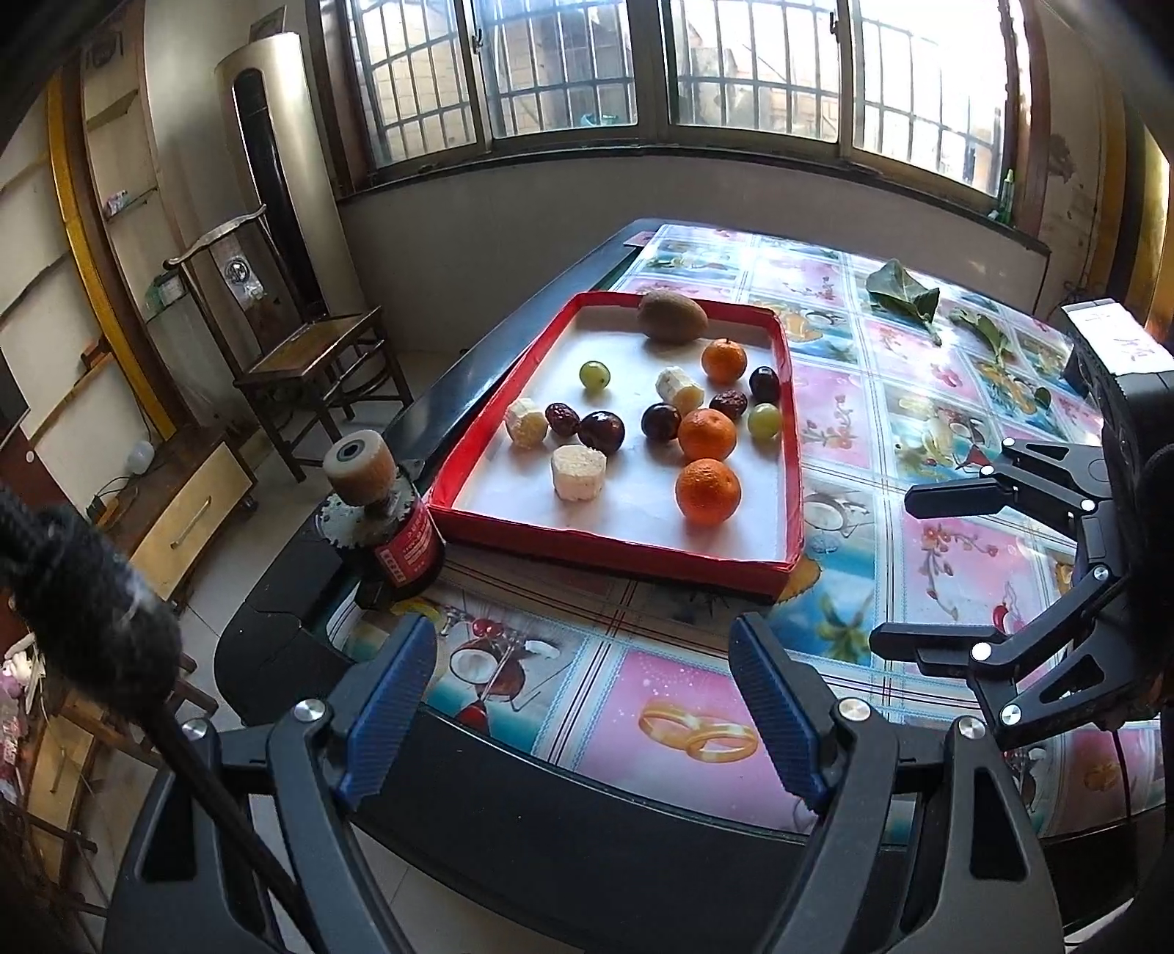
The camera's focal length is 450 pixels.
Question: With the camera held level facing south, which way from centre lies the green grape at column 764, row 422, west or east?
Answer: West

Question: One statement says the green grape at column 764, row 422 is right of the image centre; another says it is left. Which should be accepted, the first or the second?
Answer: The first

